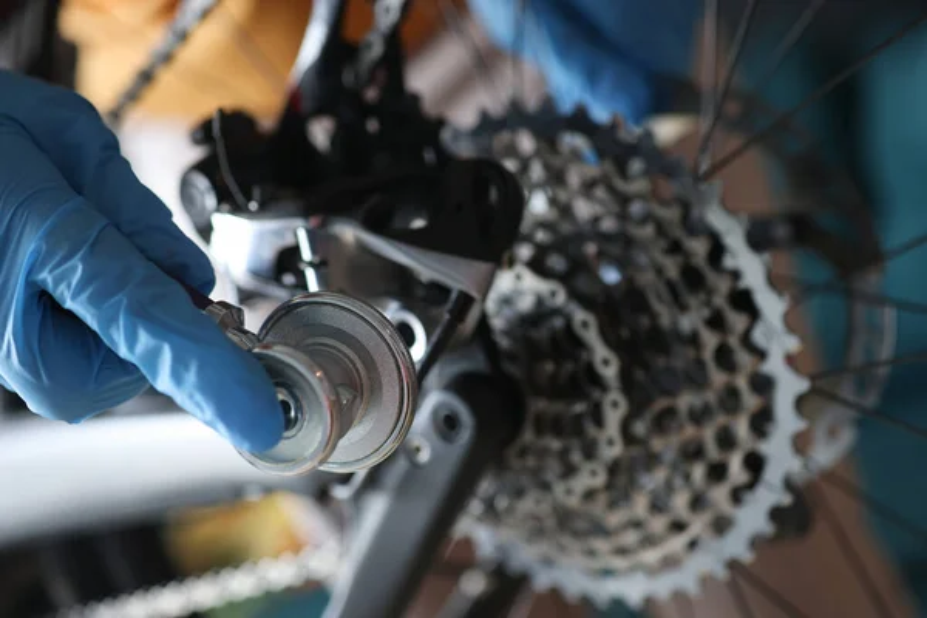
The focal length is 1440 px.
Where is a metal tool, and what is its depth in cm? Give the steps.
Position in the image: (328, 380)
Endpoints: (190, 289), (388, 455)
Size in pixels = √((388 - 190)² + (455 - 289)²) = 258 px
Actual size ≈ 6.5 cm
Depth = focal length × actual size / size in pixels = 1440 × 6.5 / 258 = 36.3 cm
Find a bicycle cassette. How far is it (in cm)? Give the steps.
Position in the image: (631, 368)
Endpoints: (603, 127), (658, 595)
Size in pixels = √((658 - 603)² + (595 - 127)²) = 471 px
Actual size ≈ 16.1 cm
Depth = focal length × actual size / size in pixels = 1440 × 16.1 / 471 = 49.2 cm
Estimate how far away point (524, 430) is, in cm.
50.2
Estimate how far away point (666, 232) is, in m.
0.486
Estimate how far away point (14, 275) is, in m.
0.396
